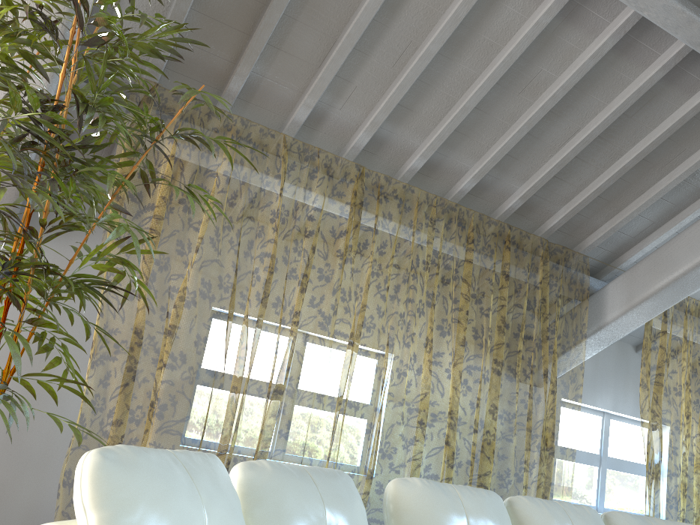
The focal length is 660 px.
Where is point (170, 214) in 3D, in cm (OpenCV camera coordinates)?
(-263, -71, 977)

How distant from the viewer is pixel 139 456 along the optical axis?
4.00 ft

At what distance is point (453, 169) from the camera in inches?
177

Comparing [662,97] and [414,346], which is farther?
[414,346]

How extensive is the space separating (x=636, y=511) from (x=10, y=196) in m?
6.06

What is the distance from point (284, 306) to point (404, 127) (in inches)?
222

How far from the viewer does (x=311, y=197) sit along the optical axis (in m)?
9.44

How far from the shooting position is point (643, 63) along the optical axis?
12.8 feet

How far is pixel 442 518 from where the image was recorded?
75.4 inches

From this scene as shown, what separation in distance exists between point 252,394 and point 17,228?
5.59 metres

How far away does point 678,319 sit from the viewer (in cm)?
1079

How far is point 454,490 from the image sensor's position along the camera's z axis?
6.68 feet

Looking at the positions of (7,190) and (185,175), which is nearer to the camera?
(7,190)

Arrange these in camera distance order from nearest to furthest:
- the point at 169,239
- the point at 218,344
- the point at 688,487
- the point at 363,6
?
the point at 363,6, the point at 218,344, the point at 169,239, the point at 688,487

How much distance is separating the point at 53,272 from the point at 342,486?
116 cm

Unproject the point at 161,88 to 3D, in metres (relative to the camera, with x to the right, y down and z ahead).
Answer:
(-2.79, -2.56, 9.87)

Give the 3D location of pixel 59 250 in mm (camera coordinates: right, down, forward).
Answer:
(-1792, -76, 4114)

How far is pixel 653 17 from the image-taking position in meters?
3.38

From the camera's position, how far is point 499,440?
29.7ft

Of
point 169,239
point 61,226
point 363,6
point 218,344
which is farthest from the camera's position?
point 169,239

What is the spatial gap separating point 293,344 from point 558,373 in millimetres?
5653

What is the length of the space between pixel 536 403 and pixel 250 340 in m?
4.21
